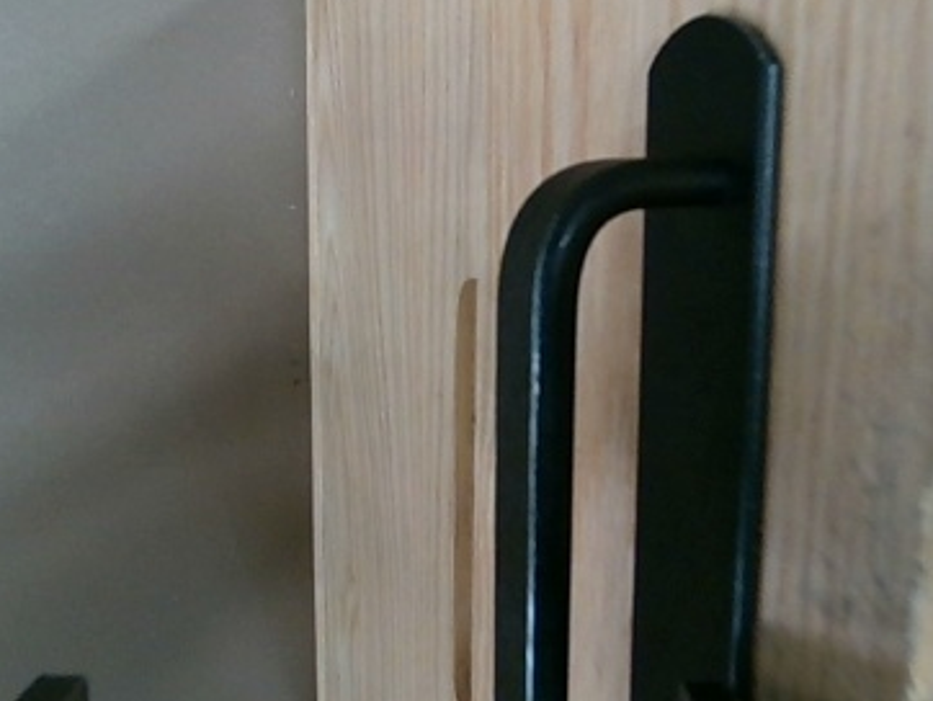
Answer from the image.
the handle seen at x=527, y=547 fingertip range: 3.8 centimetres
